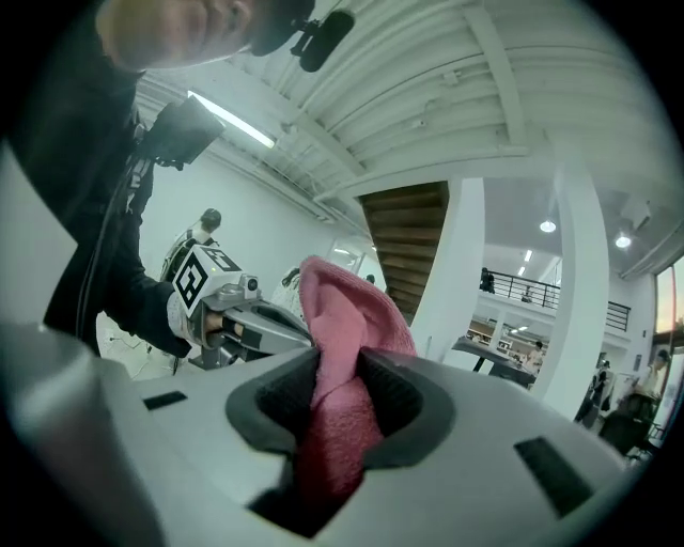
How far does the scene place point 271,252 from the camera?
3055 mm

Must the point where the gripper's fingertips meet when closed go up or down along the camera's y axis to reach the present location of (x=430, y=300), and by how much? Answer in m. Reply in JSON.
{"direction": "down", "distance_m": 0.171}

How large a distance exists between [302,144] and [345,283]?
2.439m

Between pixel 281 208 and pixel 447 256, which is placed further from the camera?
pixel 281 208

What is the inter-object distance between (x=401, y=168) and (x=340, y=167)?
784 millimetres

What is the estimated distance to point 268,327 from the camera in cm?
15.8

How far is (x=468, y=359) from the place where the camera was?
36.69 inches

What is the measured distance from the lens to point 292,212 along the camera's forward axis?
3107 mm

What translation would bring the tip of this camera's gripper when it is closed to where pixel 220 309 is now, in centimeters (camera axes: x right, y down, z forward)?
(-12.4, -1.1, 4.3)

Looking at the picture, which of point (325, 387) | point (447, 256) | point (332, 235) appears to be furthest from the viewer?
point (332, 235)

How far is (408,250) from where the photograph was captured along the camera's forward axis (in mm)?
2369

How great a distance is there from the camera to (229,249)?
2545mm

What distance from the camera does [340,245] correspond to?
401.9cm

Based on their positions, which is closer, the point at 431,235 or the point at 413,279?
the point at 431,235

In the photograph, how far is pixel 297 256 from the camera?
3.416 m

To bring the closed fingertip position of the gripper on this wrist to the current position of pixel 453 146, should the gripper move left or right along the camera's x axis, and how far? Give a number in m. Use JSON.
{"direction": "right", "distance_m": 0.967}

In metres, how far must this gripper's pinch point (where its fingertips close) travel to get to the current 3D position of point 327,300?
0.032

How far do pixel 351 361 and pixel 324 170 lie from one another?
2.669 m

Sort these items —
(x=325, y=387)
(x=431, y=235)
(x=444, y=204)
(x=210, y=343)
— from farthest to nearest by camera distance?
(x=431, y=235) → (x=444, y=204) → (x=210, y=343) → (x=325, y=387)

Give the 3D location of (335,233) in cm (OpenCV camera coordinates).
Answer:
(-15.1, -89.4, 384.5)

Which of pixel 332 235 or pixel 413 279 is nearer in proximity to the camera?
pixel 413 279

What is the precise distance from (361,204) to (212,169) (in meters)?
2.614

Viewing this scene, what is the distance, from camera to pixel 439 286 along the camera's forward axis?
1071 millimetres

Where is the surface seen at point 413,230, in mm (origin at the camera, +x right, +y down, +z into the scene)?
(1031, -577, 2174)

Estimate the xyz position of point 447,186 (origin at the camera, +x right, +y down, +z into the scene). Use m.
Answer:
(1.165, -0.924, 1.473)

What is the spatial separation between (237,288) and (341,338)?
0.161 meters

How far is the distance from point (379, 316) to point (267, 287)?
3.420 metres
